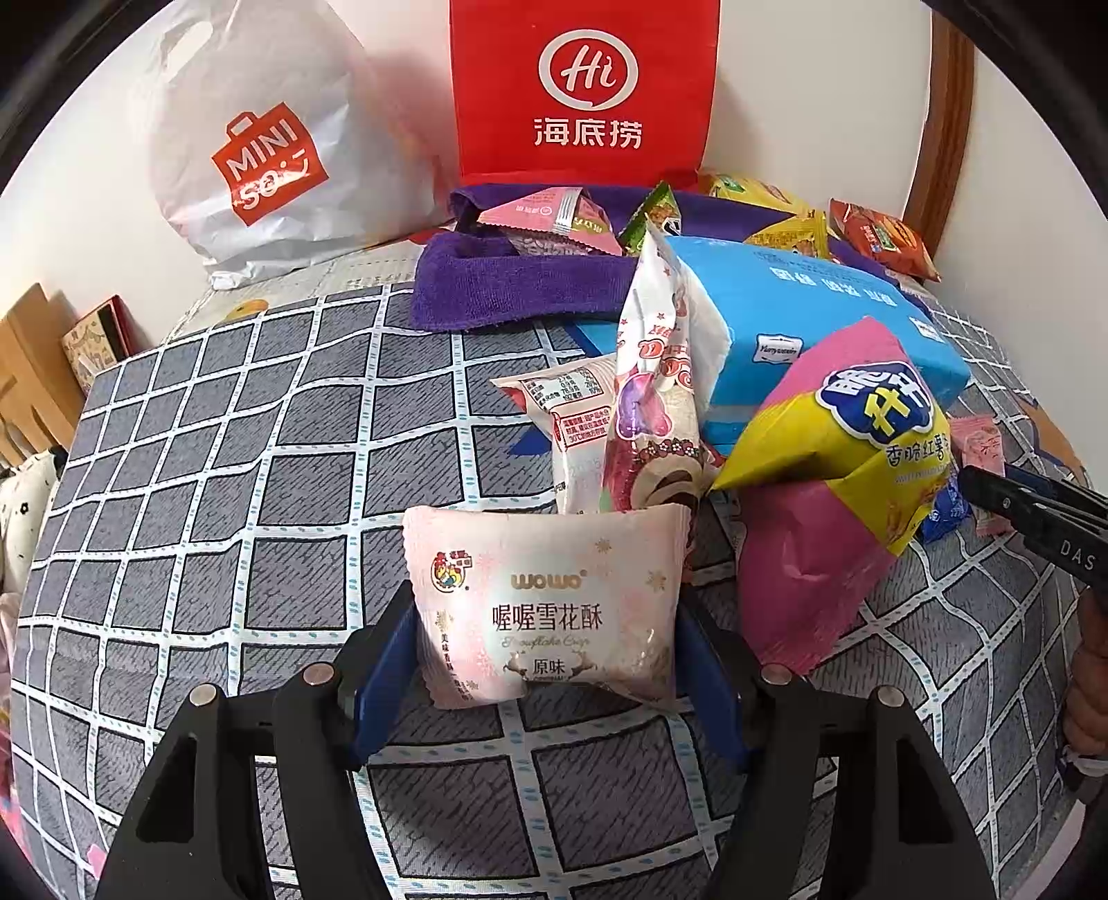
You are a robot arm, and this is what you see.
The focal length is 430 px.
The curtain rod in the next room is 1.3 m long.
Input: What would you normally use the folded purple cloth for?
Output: Drying or wiping things
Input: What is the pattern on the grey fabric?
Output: It has a grid of white lines with small blue dashes that form dark grey squares.
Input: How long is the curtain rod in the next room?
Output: The curtain rod in the next room is 1.3 m long.
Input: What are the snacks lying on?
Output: They are lying on a fabric-covered surface that looks like a bed or padded seat.
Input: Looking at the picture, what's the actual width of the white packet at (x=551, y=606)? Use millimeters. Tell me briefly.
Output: 37 millimetres, roughly.
